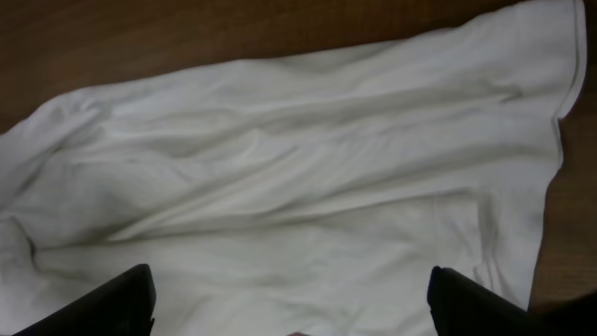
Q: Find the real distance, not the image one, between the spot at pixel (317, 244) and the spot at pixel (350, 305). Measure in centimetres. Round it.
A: About 5cm, straight-line.
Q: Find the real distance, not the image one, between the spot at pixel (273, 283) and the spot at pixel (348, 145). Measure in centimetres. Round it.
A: About 13cm, straight-line.
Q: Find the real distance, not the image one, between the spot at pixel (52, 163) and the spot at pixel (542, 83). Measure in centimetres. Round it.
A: About 44cm, straight-line.
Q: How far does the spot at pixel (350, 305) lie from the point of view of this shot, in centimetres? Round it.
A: The camera is 25cm from the spot at pixel (350, 305).
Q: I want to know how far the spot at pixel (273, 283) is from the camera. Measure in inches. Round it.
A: Its depth is about 11in.
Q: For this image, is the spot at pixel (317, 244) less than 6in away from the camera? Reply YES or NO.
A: NO.
